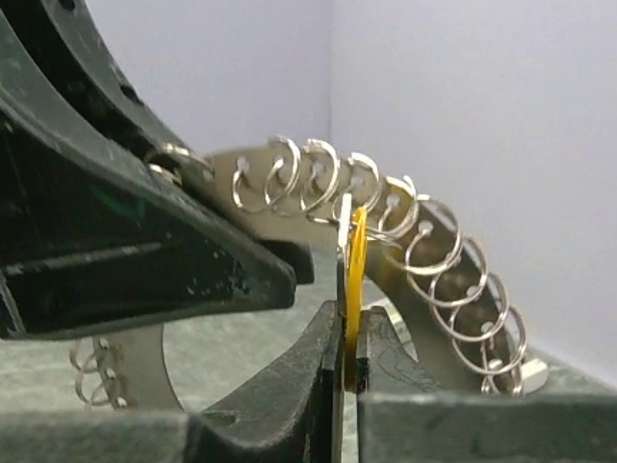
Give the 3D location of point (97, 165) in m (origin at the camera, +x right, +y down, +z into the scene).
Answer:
(-0.054, -0.017, 0.153)

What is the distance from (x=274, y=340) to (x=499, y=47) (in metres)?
0.44

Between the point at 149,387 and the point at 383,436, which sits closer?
the point at 383,436

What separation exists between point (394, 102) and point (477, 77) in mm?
149

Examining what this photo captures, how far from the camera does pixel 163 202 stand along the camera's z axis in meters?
0.16

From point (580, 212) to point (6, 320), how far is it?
0.59m

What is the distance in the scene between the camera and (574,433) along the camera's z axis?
0.03 metres

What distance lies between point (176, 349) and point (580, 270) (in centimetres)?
47.5

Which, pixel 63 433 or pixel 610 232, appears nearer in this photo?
pixel 63 433

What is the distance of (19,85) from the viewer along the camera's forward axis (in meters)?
0.15

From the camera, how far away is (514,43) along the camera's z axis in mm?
635

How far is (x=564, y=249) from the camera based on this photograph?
634 millimetres

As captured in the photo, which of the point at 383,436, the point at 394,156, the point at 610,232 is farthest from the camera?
the point at 394,156

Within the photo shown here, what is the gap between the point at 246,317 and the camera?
0.73 meters

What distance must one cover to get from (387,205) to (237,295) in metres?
0.05

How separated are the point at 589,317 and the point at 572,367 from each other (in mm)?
64

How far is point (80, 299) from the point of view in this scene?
0.17 meters

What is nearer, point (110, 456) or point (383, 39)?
point (110, 456)

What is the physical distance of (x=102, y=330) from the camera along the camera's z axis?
171 millimetres

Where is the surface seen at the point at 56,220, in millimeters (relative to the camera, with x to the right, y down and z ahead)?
(-69, -3, 163)

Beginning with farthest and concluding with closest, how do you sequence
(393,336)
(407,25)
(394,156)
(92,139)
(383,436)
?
(394,156), (407,25), (92,139), (393,336), (383,436)

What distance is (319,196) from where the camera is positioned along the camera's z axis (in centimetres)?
15.4

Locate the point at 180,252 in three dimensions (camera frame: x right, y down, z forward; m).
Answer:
(-0.035, 0.006, 0.163)
